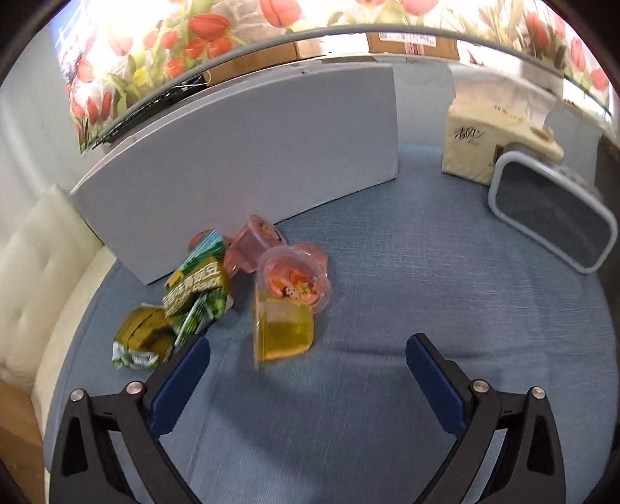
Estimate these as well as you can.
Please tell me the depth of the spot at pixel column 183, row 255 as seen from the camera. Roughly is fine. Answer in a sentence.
The camera depth at the spot at pixel column 183, row 255 is 8 inches.
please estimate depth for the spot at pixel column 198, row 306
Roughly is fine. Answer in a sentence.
The camera depth at the spot at pixel column 198, row 306 is 6 inches.
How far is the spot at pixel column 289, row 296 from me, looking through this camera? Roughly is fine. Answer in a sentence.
The camera's distance to the spot at pixel column 289, row 296 comes out to 6 inches.
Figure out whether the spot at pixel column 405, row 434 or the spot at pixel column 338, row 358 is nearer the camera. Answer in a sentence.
From the camera's viewpoint, the closer of the spot at pixel column 338, row 358 and the spot at pixel column 405, row 434 is the spot at pixel column 405, row 434.
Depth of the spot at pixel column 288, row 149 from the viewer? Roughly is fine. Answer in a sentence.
The range from the camera to the spot at pixel column 288, row 149 is 7 inches.
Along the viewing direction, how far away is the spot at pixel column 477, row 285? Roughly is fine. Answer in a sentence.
The range from the camera to the spot at pixel column 477, row 285 is 5 inches.
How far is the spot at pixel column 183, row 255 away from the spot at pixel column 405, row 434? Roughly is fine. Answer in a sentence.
The spot at pixel column 405, row 434 lies at a distance from the spot at pixel column 183, row 255 of about 8 inches.
